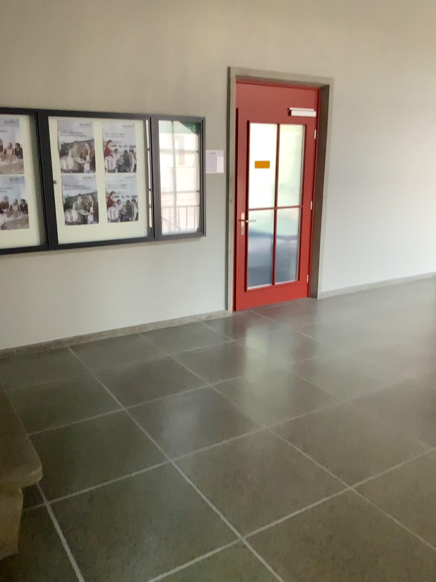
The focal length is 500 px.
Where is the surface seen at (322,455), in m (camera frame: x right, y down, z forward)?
(0.58, 0.92, 2.84)

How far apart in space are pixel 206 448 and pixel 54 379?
1.46 meters

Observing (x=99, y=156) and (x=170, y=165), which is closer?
(x=99, y=156)

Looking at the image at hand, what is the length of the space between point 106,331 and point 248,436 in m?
2.12

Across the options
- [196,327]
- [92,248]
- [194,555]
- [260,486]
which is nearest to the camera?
[194,555]

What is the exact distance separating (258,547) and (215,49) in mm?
4145

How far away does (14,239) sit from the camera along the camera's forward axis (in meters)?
4.06

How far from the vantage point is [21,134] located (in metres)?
3.92

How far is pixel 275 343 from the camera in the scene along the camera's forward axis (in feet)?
14.8

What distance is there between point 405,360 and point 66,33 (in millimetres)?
3784

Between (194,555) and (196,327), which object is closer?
(194,555)

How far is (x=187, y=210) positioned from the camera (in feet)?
16.1

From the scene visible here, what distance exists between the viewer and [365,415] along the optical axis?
3268 mm

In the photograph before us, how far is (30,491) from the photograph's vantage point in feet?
8.07

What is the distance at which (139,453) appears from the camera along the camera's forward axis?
284cm

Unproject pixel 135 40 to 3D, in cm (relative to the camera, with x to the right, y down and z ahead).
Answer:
(-71, -213, 424)

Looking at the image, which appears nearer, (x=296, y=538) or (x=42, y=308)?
(x=296, y=538)

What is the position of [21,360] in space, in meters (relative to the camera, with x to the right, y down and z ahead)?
(-1.60, 0.56, 4.10)

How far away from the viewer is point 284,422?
3179 mm

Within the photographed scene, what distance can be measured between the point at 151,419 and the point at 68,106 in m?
2.61

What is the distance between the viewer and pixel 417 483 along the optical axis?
103 inches

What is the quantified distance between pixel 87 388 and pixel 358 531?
6.84 ft

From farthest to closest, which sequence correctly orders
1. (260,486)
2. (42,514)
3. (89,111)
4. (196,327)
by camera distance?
1. (196,327)
2. (89,111)
3. (260,486)
4. (42,514)
